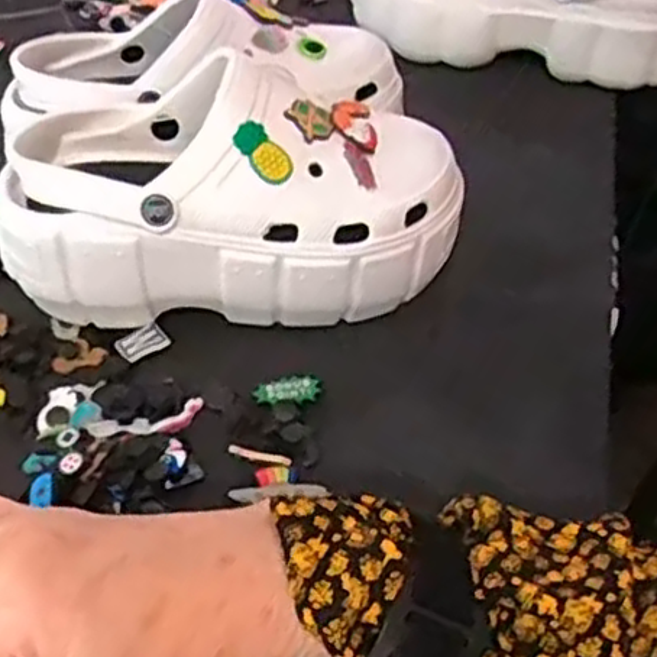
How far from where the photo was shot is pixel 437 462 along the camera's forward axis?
42.8cm

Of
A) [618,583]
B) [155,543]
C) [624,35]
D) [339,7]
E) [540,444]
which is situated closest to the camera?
[155,543]

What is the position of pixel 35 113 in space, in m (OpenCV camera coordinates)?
(-0.177, -0.129, 0.540)

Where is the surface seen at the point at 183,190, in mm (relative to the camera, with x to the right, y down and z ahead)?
(-74, -69, 452)

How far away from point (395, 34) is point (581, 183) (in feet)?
0.699

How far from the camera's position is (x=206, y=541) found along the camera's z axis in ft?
0.868

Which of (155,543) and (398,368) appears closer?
(155,543)

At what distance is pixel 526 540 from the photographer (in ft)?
1.005

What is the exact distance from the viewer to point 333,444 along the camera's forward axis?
17.02 inches

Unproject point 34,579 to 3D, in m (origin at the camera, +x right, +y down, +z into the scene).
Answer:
(-0.079, 0.067, 0.233)

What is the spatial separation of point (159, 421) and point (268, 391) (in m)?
0.057

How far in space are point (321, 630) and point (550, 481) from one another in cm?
19.4

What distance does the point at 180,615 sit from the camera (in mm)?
243

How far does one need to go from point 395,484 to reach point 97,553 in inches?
7.87

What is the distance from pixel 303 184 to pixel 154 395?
0.134 metres

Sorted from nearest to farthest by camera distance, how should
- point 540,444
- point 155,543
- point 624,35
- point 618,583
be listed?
1. point 155,543
2. point 618,583
3. point 540,444
4. point 624,35

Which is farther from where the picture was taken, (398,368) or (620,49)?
(620,49)

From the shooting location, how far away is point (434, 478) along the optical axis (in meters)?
0.421

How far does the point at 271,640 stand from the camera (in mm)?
258

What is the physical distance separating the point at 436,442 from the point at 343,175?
0.147m

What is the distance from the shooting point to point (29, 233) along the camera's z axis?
45.2 cm

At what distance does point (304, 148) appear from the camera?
18.41 inches
